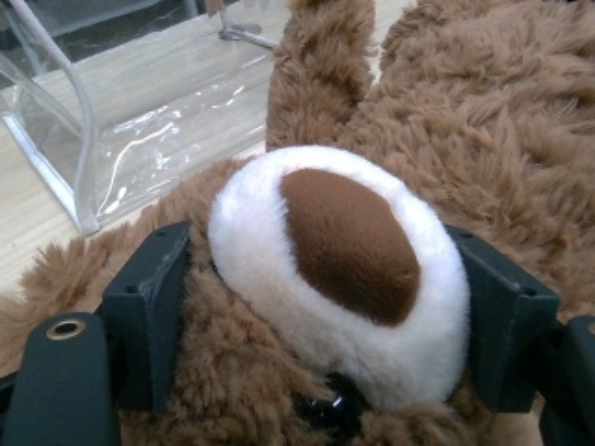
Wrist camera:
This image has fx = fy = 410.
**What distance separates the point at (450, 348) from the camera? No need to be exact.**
Estimated at 0.08 meters.

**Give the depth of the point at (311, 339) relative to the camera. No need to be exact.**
I'd estimate 0.08 meters.

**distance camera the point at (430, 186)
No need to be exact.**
The point at (430, 186) sits about 0.13 meters away.

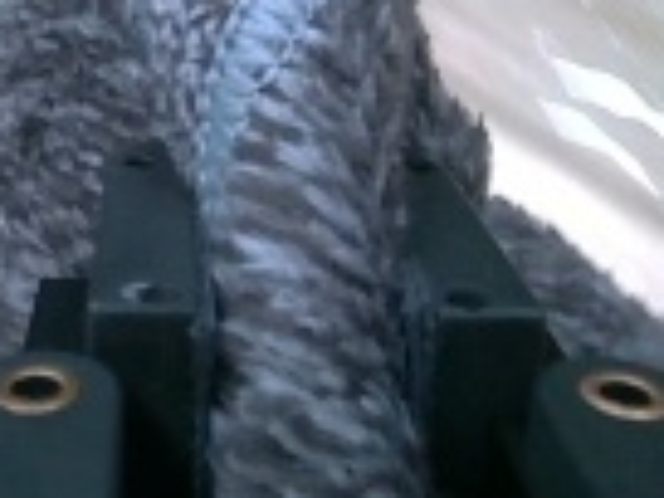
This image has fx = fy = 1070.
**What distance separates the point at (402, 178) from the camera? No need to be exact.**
Estimated at 0.10 meters.

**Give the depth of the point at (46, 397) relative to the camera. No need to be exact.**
I'd estimate 0.07 meters.

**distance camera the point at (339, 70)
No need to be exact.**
The point at (339, 70) sits about 0.09 meters away.

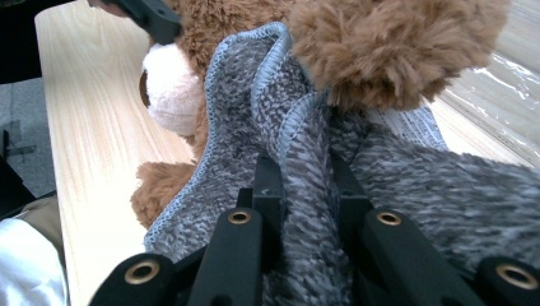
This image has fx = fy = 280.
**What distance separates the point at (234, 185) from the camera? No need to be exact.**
Estimated at 0.12 meters.

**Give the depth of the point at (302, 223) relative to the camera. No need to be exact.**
I'd estimate 0.08 meters.

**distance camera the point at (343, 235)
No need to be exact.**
The point at (343, 235) sits about 0.08 meters away.

